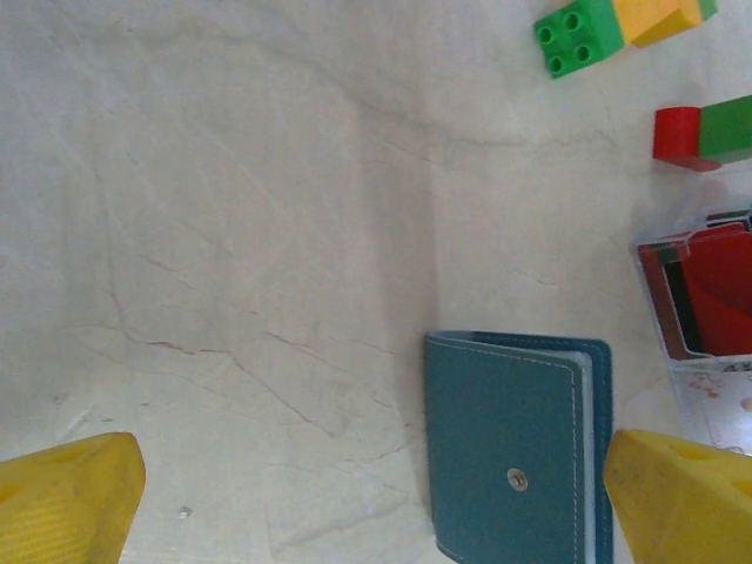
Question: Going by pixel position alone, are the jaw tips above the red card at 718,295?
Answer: No.

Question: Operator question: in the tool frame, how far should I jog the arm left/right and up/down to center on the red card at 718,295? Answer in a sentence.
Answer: The sideways and vertical offset from the gripper's axis to the red card at 718,295 is 21.5 centimeters right and 5.8 centimeters down.

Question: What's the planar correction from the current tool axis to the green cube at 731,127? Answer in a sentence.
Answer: In the gripper's own frame, pointing the fingers straight at the green cube at 731,127 calls for a shift of 22.0 centimeters right and 3.6 centimeters up.

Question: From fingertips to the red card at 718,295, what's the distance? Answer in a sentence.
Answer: The gap from the gripper tips to the red card at 718,295 is around 28.8 centimeters.

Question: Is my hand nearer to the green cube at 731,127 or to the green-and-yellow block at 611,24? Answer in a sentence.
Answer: Of the green cube at 731,127 and the green-and-yellow block at 611,24, the fingers are closer to the green-and-yellow block.

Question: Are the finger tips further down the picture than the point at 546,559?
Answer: No.

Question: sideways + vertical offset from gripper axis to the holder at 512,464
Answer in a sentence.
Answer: Aligning the claw with the holder at 512,464 in the gripper's frame takes 5.6 centimeters right and 7.1 centimeters down.

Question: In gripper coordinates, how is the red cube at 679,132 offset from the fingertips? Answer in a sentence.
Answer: The hand-frame displacement from the fingertips to the red cube at 679,132 is 20.0 centimeters right, 3.1 centimeters up and 23.9 centimeters forward.

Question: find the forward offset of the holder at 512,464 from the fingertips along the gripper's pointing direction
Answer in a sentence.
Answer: Along the tool axis, the holder at 512,464 sits beyond the tool tip by 6.3 centimeters.

